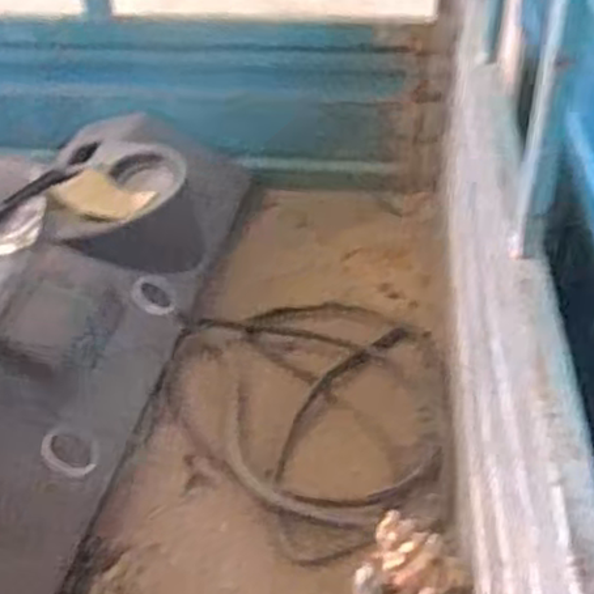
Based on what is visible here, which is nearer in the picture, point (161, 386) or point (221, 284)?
point (161, 386)

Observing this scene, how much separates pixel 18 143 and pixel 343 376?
3.431ft

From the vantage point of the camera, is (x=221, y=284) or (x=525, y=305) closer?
(x=525, y=305)

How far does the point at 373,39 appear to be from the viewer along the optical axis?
1.810 meters

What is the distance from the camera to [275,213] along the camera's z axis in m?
1.728

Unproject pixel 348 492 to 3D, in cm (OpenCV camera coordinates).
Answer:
(6.5, 25.1, 113.6)

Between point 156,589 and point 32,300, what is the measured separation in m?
0.448

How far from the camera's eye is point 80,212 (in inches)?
57.39

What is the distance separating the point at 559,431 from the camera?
64.4 centimetres

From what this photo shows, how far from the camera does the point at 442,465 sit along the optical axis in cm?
116.8

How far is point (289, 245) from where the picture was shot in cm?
167.1

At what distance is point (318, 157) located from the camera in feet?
6.452

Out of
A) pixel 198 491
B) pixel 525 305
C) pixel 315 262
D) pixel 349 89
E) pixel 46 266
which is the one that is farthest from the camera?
pixel 349 89

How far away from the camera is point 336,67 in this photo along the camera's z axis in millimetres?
1904

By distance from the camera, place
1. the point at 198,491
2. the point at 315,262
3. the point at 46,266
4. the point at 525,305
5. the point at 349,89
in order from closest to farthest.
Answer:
the point at 525,305
the point at 198,491
the point at 46,266
the point at 315,262
the point at 349,89

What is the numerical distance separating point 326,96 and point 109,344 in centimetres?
89.5

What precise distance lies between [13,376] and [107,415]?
144 mm

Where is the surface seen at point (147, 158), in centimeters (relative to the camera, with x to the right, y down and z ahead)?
(-26.6, -24.4, 154.7)

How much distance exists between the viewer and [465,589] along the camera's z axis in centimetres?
95.1

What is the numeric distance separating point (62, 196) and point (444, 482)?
2.582ft

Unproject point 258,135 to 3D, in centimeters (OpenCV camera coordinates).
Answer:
(-8.9, -36.1, 198.5)

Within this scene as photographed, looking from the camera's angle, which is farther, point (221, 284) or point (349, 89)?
point (349, 89)

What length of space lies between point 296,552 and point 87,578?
9.91 inches
